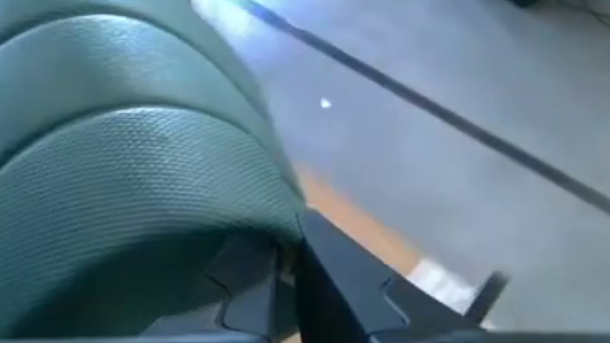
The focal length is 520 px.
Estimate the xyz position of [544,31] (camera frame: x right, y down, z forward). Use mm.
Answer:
(1110, -663, 2570)

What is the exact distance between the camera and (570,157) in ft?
6.624

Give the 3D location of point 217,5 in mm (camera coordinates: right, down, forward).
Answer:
(-426, -801, 2449)

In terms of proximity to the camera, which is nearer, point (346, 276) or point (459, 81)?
point (346, 276)

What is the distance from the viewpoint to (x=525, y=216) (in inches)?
70.96

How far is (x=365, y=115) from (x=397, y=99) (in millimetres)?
173

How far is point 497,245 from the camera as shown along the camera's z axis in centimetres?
170.6

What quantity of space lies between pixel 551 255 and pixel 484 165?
1.239 ft

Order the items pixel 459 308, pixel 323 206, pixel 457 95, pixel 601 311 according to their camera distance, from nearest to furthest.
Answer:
pixel 459 308, pixel 323 206, pixel 601 311, pixel 457 95

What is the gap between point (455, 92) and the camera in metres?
2.198

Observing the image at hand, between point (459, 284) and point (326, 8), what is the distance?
2309mm

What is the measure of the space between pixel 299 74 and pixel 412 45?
57.2 centimetres

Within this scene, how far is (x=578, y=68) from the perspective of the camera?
7.869 feet

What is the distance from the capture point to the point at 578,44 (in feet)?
8.281

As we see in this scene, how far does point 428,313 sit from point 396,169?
1822mm

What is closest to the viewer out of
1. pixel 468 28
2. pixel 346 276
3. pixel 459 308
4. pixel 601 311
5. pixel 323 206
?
pixel 346 276

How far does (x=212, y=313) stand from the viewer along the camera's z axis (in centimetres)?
6.4

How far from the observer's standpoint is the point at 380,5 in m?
2.595

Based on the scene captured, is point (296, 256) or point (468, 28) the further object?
point (468, 28)

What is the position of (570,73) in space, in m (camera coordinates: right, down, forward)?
(1.121, -0.426, 2.365)

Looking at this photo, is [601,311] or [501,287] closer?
[501,287]

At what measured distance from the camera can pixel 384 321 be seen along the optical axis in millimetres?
65

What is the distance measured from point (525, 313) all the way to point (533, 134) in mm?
782
